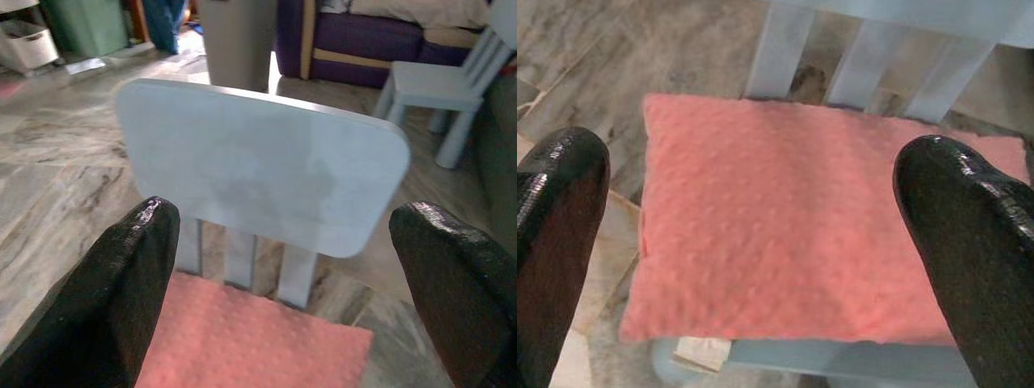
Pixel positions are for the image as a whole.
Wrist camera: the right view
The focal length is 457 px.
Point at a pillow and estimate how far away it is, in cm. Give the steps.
Location: (798, 238)
Endpoints: (820, 337), (835, 108)
Size in the image = √((835 − 820)² + (337 − 108)²) = 229 px
Physical size ≈ 21.9 cm
Distance = focal length × physical size ÷ size in the image = 457 × 21.9 ÷ 229 = 43.7 cm
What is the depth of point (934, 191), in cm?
8.8
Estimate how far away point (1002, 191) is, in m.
0.074
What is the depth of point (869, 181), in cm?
42.7
